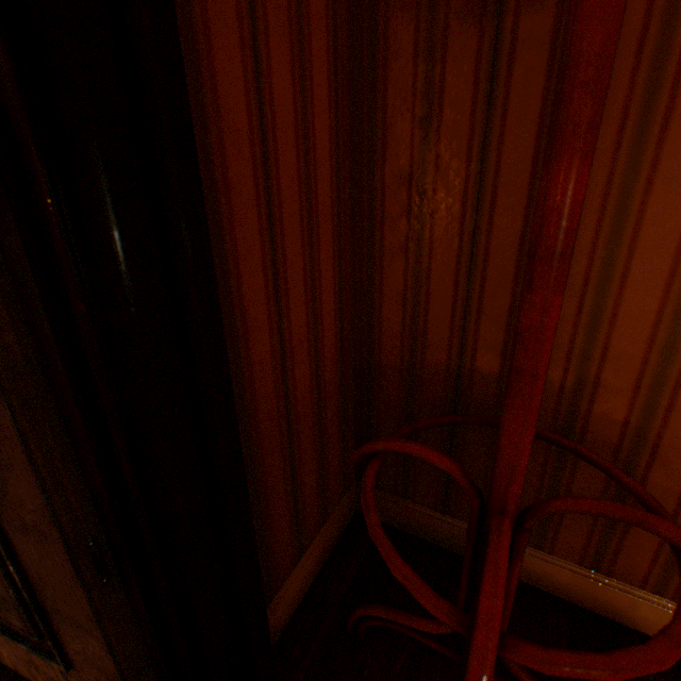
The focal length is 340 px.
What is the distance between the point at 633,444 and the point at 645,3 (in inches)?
39.9

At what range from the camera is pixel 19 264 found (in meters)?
0.47

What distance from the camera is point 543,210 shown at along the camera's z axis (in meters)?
0.49

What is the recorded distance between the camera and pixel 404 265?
1090mm

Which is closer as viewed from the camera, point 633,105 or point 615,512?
point 615,512

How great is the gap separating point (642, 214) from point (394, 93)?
0.69 m

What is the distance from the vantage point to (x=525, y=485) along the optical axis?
113cm

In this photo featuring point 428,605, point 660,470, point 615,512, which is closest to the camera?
point 428,605

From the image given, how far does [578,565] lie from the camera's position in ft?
3.71

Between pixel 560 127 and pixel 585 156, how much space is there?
5 centimetres

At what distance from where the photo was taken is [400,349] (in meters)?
1.19

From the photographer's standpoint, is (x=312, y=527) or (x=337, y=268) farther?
(x=312, y=527)

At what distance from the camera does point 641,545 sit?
40.0 inches

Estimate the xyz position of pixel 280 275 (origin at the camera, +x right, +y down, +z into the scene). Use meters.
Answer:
(-0.15, -0.16, 0.84)

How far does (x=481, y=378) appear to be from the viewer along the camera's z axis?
42.8 inches

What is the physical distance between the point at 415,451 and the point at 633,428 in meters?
0.66

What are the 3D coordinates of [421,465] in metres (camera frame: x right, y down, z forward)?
(0.31, 0.48, 1.31)

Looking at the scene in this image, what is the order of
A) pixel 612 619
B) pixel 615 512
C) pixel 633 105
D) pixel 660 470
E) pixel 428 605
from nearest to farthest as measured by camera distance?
pixel 428 605, pixel 615 512, pixel 633 105, pixel 660 470, pixel 612 619

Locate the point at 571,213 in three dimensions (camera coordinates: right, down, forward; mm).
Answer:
(326, -179, 479)

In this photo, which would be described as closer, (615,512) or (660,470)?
(615,512)

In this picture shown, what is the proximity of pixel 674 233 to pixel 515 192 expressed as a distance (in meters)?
0.35

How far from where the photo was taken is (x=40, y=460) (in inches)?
21.8

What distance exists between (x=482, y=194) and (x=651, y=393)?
681mm
